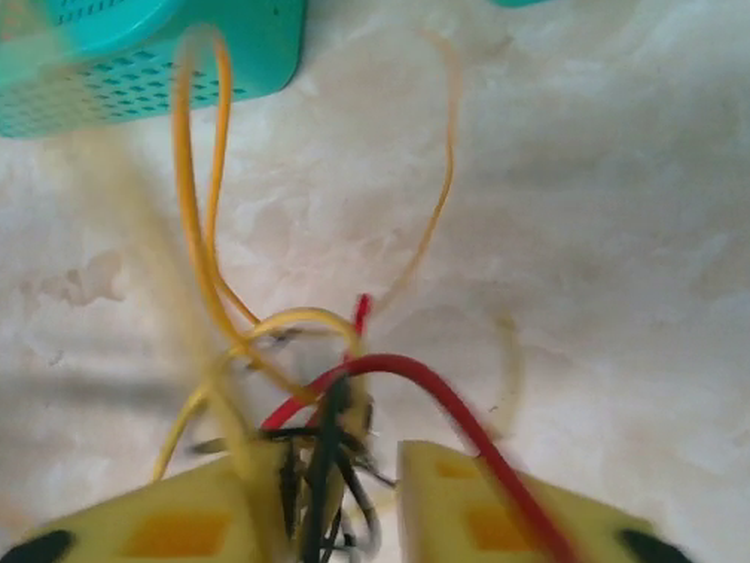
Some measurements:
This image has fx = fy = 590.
Q1. Compute the depth of the teal basket at (31, 6) in camera coordinates. Round it.
A1. roughly 36 centimeters

Q2. In the wrist camera's image, what's the vertical gap between the teal basket at (31, 6) and the gripper's pointing direction? Round it.
A2. up 5 centimeters

Q3. Which way is the teal basket at (31, 6), left or right of the gripper jaws?
A3. left

